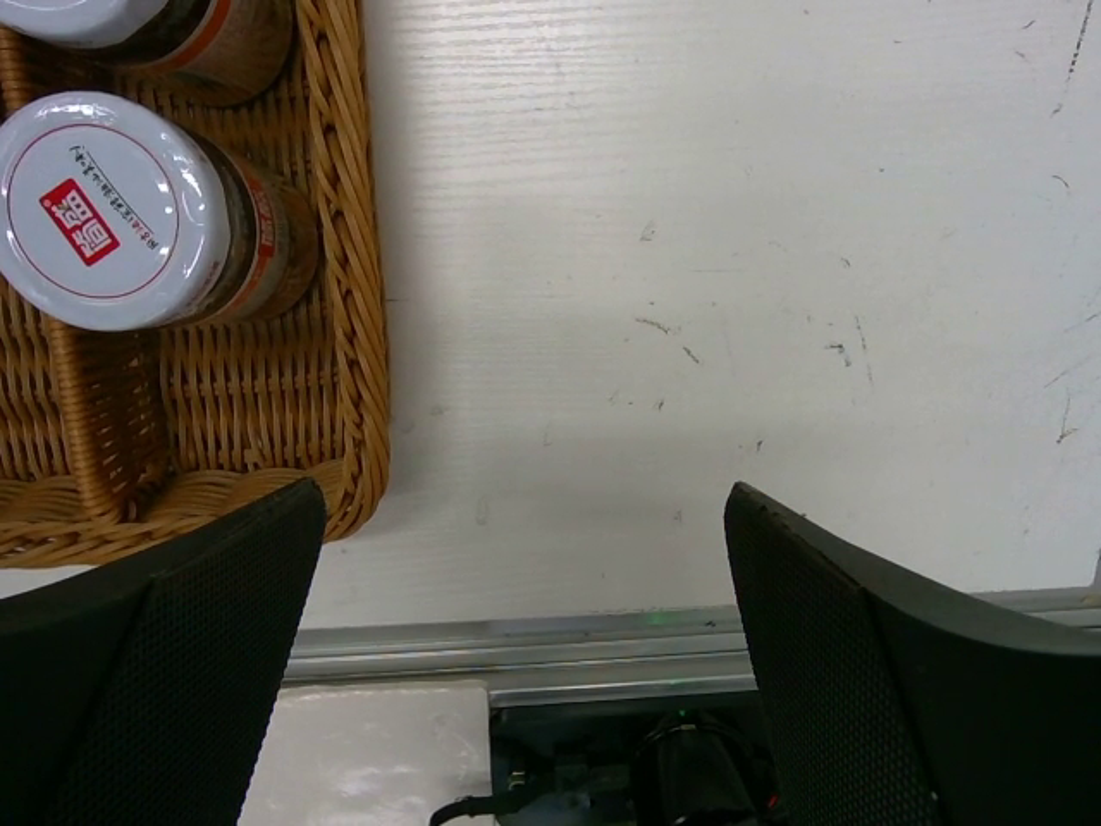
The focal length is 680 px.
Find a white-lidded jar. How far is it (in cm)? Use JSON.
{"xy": [140, 228], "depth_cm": 17.5}
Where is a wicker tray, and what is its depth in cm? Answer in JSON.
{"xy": [140, 434], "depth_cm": 26.6}
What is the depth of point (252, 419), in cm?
28.5
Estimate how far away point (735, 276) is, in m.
0.291
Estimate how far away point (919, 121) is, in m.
0.278
